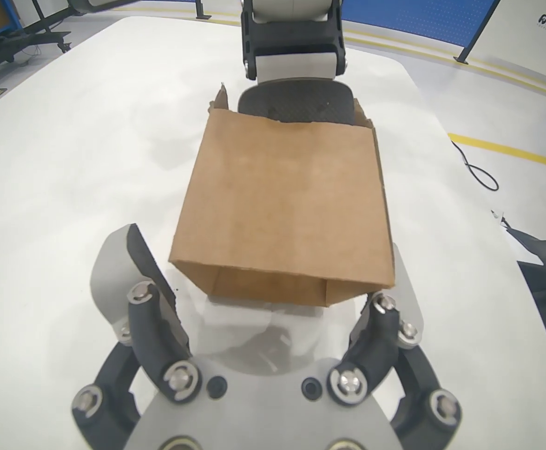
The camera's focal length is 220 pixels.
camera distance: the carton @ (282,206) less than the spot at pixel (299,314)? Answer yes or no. yes
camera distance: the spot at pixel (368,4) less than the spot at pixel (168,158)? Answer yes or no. no
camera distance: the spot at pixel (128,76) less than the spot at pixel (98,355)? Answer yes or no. no
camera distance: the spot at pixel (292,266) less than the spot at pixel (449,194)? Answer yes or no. yes
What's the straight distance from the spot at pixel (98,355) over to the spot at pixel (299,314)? It's about 12.1 cm.
